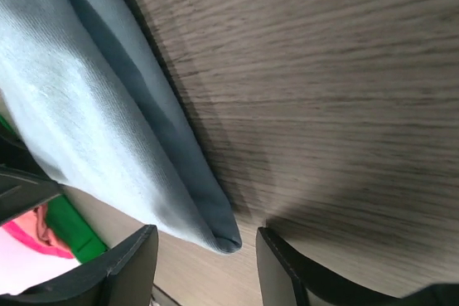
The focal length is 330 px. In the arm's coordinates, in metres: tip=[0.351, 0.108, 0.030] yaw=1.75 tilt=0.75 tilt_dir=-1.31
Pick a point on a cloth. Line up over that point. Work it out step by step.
Cloth: pixel (95, 109)
Going straight down, the gripper lands at: (206, 229)
Offset right in the image ≈ -0.038 m
Offset up in the image ≈ 0.057 m
Image right, in the arm's axes = (cos(yaw), sin(yaw)) = (cos(1.75), sin(1.75)) = (-0.178, 0.984)
Image up, in the arm's axes = (-sin(yaw), cos(yaw)) = (-0.984, -0.178)
Move = offset right × image right + offset up × image up = -0.038 × (-0.178, 0.984) + 0.057 × (-0.984, -0.178) = (-0.049, -0.048) m
New position = tip + move = (0.351, 0.108) + (-0.049, -0.048) = (0.302, 0.060) m
Length of the move = √((-0.049)² + (-0.048)²) = 0.069 m
Lined up before the move (within 0.02 m)? 0.069 ≥ 0.02, so no
